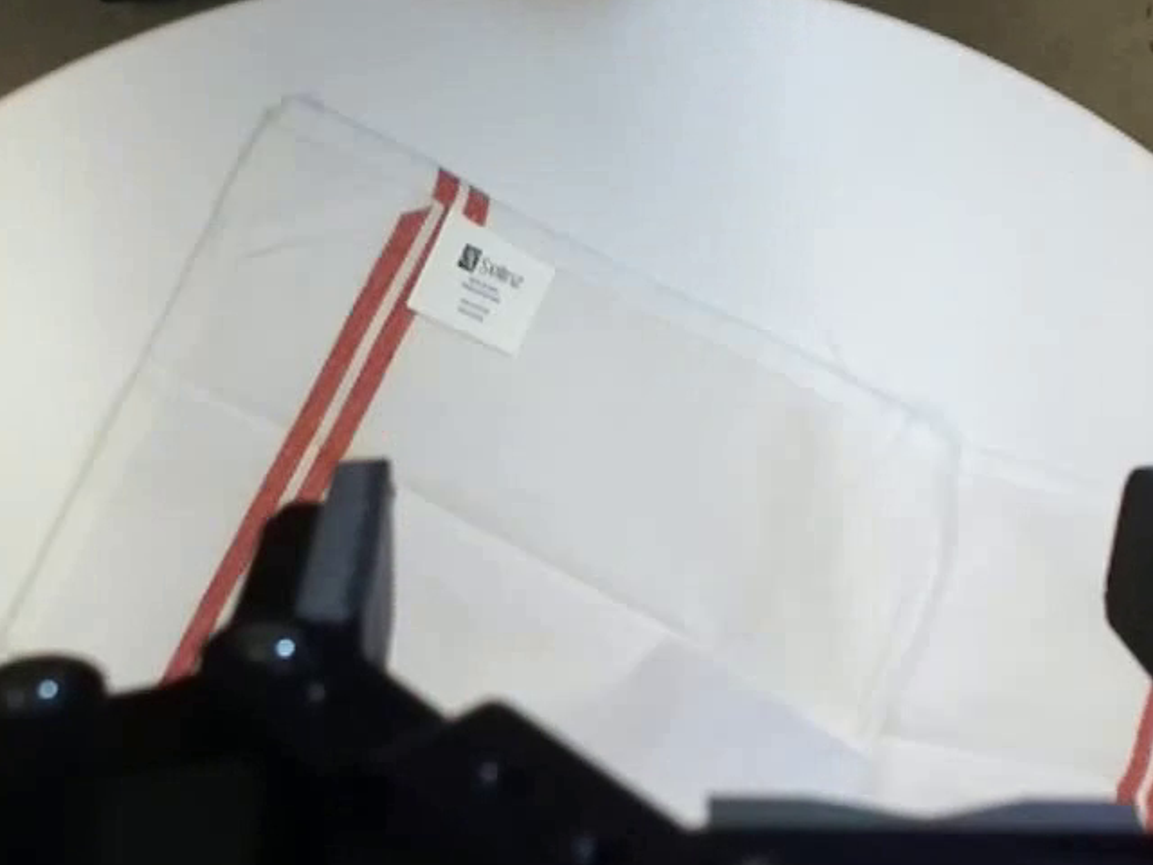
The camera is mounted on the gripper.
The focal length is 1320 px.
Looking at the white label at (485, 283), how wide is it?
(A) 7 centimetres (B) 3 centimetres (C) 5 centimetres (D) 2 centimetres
(C)
